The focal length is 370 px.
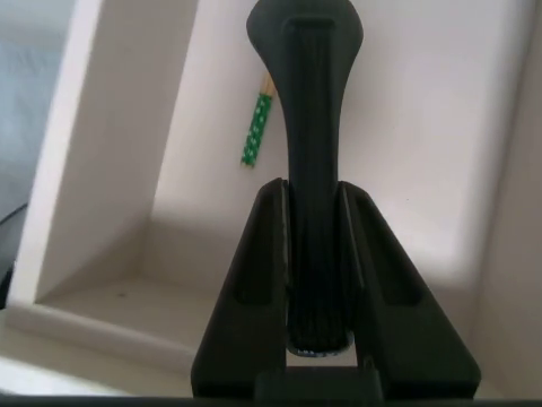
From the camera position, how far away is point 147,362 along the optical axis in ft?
0.76

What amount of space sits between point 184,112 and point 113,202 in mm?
120

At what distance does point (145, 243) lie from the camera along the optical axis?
1.252 feet

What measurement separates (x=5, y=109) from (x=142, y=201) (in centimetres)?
69.5

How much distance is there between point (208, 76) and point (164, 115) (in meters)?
0.06

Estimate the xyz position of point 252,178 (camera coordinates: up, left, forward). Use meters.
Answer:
(0.025, 0.018, 0.370)

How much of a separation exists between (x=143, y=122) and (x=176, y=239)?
0.12 meters

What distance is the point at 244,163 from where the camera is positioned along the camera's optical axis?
1.216ft

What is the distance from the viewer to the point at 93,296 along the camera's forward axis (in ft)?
0.94

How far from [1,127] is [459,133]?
927mm

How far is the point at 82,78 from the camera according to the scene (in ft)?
0.81

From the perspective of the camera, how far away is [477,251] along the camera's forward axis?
0.34 m

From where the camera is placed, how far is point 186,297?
34.2 cm

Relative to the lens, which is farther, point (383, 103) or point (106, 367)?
point (383, 103)

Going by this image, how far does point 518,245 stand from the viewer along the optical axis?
0.28m

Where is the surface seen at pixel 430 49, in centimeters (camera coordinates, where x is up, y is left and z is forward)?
(14.9, -15.5, 34.8)

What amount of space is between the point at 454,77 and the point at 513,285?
0.20m

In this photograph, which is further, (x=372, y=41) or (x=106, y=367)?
(x=372, y=41)

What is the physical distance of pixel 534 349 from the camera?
235 mm

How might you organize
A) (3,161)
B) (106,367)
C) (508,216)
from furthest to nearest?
(3,161) → (508,216) → (106,367)

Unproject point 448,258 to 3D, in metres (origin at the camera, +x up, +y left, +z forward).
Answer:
(-0.053, -0.170, 0.344)

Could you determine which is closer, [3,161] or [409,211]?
[409,211]

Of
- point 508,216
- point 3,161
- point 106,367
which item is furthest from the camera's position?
point 3,161
